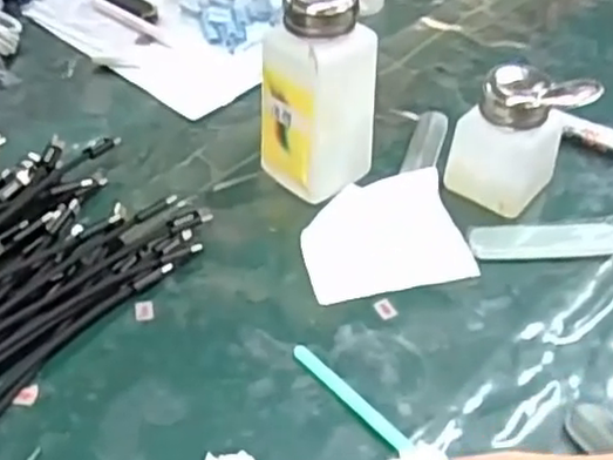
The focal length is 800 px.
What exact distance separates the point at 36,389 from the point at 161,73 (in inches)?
11.19

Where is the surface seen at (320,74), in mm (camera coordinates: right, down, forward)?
(8, -83, 432)

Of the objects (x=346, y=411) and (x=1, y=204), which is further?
(x=1, y=204)

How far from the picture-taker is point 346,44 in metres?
0.438

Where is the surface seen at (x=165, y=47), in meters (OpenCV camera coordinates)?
(-0.109, -0.141, 0.623)

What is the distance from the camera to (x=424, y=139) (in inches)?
20.92

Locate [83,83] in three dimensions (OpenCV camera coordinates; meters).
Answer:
(-0.164, -0.107, 0.591)

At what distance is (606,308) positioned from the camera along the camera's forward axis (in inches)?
16.92

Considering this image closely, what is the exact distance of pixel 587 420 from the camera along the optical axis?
1.222 ft

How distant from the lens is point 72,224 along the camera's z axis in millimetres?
447

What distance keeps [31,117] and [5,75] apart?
0.210ft

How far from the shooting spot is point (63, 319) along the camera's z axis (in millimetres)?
421

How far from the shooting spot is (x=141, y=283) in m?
0.441

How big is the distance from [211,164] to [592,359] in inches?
10.16

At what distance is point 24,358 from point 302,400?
143 millimetres

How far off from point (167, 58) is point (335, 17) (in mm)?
220

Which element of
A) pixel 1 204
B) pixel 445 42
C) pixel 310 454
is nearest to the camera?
pixel 310 454

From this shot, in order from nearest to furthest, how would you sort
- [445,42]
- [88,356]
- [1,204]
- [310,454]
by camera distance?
[310,454] < [88,356] < [1,204] < [445,42]

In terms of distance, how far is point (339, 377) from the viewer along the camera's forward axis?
15.61 inches

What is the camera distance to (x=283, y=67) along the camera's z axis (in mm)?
448

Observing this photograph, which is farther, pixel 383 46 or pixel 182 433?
pixel 383 46

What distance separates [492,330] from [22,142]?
315mm

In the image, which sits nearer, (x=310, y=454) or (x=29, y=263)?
(x=310, y=454)
